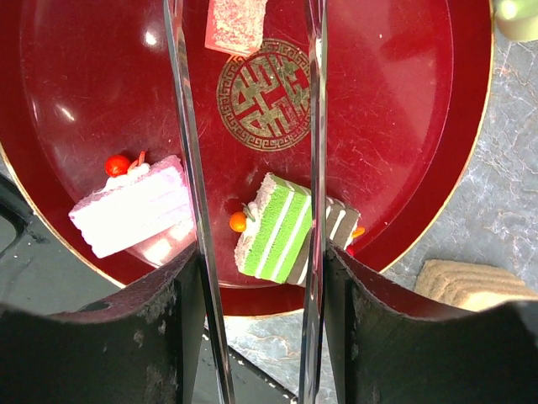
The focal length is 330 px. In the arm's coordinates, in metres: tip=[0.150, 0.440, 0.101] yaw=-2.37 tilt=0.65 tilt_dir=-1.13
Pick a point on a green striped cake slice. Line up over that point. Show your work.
Green striped cake slice: pixel (277, 238)
Where the gripper would land: (234, 197)
Offset right in the picture ~ 0.024 m
Offset up in the picture ~ -0.022 m
Picture right, in the arm's axes = (cos(yaw), sin(yaw)) = (cos(-2.37), sin(-2.37)) = (-0.717, -0.697)
Picture up, in the arm's axes = (-sin(yaw), cos(yaw)) = (0.697, -0.717)
Move = offset right * picture right + offset up * picture up = 0.024 * (-0.717, -0.697) + (-0.022) * (0.697, -0.717) = (-0.033, -0.001) m
Target = tip + move = (0.150, 0.440) + (-0.033, -0.001) = (0.117, 0.439) m
Distance to move = sqrt((-0.033)**2 + (-0.001)**2) = 0.033 m
Already lined up (within 0.02 m)? 0.033 >= 0.02, so no
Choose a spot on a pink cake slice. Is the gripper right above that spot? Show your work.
Pink cake slice: pixel (139, 206)
Where the gripper would land: (234, 197)
Offset right in the picture ~ -0.058 m
Offset up in the picture ~ 0.006 m (as if seen from straight overhead; perspective puts the point's pixel below the landing spot)
Picture right, in the arm's axes = (cos(yaw), sin(yaw)) = (cos(-2.37), sin(-2.37)) = (-0.717, -0.697)
Picture up, in the arm's axes = (-sin(yaw), cos(yaw)) = (0.697, -0.717)
Move = offset right * picture right + offset up * picture up = -0.058 * (-0.717, -0.697) + 0.006 * (0.697, -0.717) = (0.046, 0.036) m
Target = tip + move = (0.150, 0.440) + (0.046, 0.036) = (0.196, 0.476) m
Distance to move = sqrt(0.046**2 + 0.036**2) = 0.058 m
Lined up (within 0.02 m)? 0.058 >= 0.02, so no
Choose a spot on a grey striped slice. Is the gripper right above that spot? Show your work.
Grey striped slice: pixel (343, 224)
Where the gripper would land: (234, 197)
Offset right in the picture ~ 0.072 m
Offset up in the picture ~ -0.018 m
Picture right, in the arm's axes = (cos(yaw), sin(yaw)) = (cos(-2.37), sin(-2.37)) = (-0.717, -0.697)
Picture up, in the arm's axes = (-sin(yaw), cos(yaw)) = (0.697, -0.717)
Move = offset right * picture right + offset up * picture up = 0.072 * (-0.717, -0.697) + (-0.018) * (0.697, -0.717) = (-0.064, -0.037) m
Target = tip + move = (0.150, 0.440) + (-0.064, -0.037) = (0.086, 0.403) m
Distance to move = sqrt((-0.064)**2 + (-0.037)**2) = 0.074 m
Lined up (within 0.02 m)? 0.074 >= 0.02, so no
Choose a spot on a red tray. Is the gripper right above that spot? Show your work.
Red tray: pixel (395, 126)
Where the gripper would land: (234, 197)
Offset right in the picture ~ 0.122 m
Offset up in the picture ~ 0.046 m
Picture right, in the arm's axes = (cos(yaw), sin(yaw)) = (cos(-2.37), sin(-2.37)) = (-0.717, -0.697)
Picture up, in the arm's axes = (-sin(yaw), cos(yaw)) = (0.697, -0.717)
Move = offset right * picture right + offset up * picture up = 0.122 * (-0.717, -0.697) + 0.046 * (0.697, -0.717) = (-0.055, -0.118) m
Target = tip + move = (0.150, 0.440) + (-0.055, -0.118) = (0.095, 0.322) m
Distance to move = sqrt((-0.055)**2 + (-0.118)**2) = 0.130 m
Lined up (within 0.02 m)? 0.130 >= 0.02, so no
